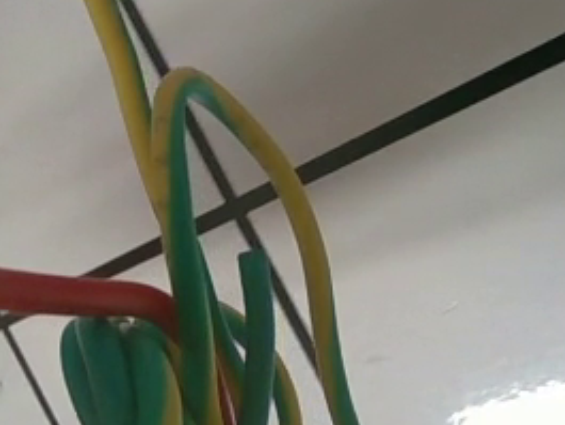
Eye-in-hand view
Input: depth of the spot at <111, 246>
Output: 20.6 centimetres.
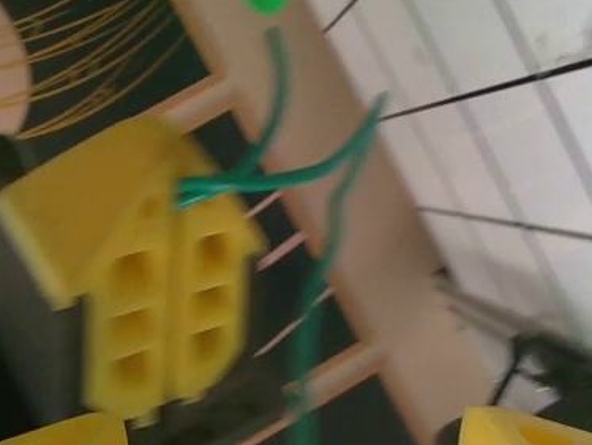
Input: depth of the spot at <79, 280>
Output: 11.6 centimetres.
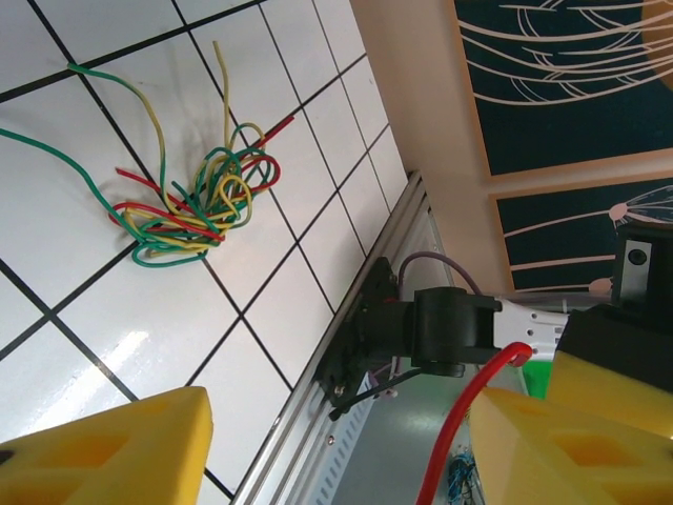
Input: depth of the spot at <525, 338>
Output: 40.2 centimetres.
